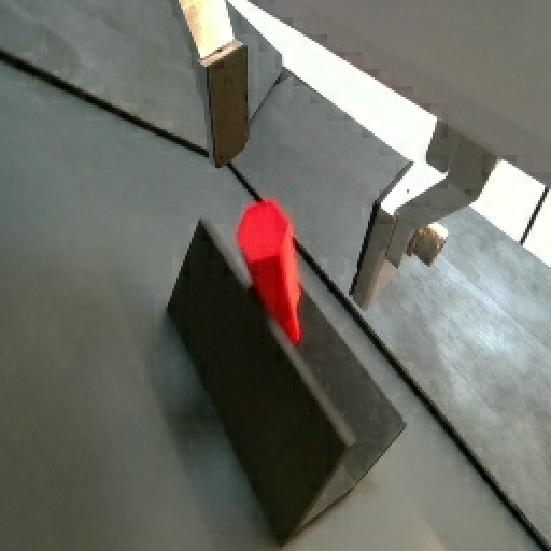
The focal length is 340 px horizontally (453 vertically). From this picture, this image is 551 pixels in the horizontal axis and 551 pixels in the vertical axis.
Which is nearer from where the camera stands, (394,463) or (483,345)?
(394,463)

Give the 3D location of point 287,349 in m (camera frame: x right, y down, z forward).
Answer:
(0.008, 0.023, 0.144)

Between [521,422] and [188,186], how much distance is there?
0.368 meters

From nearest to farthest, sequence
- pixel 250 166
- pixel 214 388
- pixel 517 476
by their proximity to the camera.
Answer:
pixel 214 388, pixel 517 476, pixel 250 166

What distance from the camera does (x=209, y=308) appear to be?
17.9 cm

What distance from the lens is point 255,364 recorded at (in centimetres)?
15.5

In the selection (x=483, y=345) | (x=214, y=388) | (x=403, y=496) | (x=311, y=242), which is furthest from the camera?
(x=311, y=242)

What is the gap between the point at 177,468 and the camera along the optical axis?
0.453 feet

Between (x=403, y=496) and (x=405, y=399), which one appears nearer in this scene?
(x=403, y=496)

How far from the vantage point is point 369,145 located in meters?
0.502

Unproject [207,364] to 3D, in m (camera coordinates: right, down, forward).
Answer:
(-0.032, 0.034, 0.178)

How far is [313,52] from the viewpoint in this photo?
2.135 feet

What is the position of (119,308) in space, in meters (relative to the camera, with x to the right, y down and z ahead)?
(-0.081, 0.013, 0.182)

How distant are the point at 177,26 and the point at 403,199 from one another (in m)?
0.465

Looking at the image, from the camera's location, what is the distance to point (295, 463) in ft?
0.451

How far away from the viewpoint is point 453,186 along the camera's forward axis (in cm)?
8.7

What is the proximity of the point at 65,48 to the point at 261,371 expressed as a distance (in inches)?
14.27

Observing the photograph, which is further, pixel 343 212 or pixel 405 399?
pixel 343 212

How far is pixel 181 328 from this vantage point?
194mm

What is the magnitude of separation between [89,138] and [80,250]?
153 mm

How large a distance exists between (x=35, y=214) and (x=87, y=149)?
0.114 m

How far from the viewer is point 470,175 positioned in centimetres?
8.3

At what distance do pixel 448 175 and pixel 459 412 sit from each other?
0.282 m
